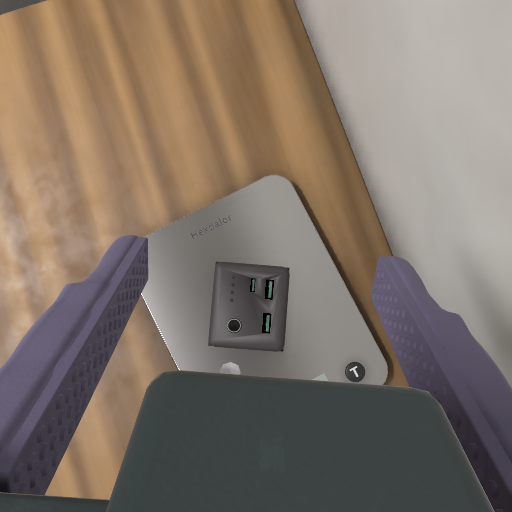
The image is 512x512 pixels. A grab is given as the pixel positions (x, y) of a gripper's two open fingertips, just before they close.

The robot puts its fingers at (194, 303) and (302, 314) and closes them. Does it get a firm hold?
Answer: Yes

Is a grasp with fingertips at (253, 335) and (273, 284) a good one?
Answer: No

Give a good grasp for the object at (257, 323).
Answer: [[197, 302], [300, 310]]

